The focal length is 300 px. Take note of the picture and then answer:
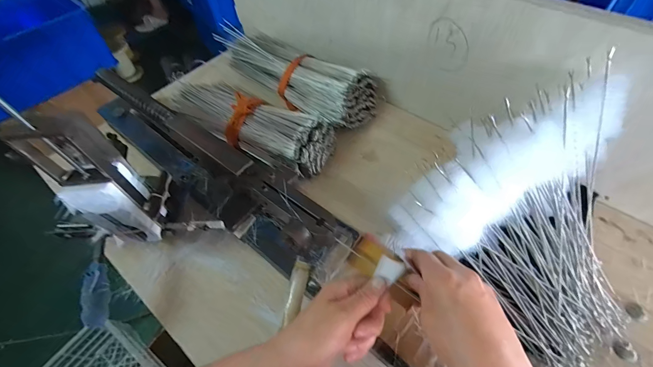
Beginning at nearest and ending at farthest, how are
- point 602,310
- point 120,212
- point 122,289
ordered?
point 120,212
point 602,310
point 122,289

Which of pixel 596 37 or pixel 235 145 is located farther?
pixel 235 145

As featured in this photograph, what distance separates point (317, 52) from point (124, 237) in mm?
578

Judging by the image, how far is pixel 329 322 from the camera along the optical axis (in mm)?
263

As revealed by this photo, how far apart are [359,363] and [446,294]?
22.7 centimetres

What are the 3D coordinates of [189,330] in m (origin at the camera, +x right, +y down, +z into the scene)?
(-0.198, 0.213, 0.431)

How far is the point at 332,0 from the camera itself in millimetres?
611

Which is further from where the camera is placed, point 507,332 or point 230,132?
point 230,132

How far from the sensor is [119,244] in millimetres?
442

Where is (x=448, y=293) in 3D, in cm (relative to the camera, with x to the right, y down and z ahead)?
(9.9, 8.8, 24.1)

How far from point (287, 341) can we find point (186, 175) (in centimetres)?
35.2

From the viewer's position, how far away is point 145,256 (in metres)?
0.499

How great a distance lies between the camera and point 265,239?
45.6 cm

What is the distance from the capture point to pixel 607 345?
396 millimetres

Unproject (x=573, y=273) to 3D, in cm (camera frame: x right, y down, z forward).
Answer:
(33.8, 12.3, 40.9)

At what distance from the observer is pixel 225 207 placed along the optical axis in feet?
1.584

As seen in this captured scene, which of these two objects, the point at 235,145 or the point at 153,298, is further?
the point at 235,145

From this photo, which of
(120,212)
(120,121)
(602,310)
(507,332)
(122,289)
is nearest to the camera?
(507,332)

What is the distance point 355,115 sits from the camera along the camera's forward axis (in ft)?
1.978

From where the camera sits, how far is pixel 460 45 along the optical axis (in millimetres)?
493

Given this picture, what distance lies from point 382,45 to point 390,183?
281 millimetres

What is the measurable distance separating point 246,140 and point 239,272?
0.832ft

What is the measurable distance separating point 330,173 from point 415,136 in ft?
0.673
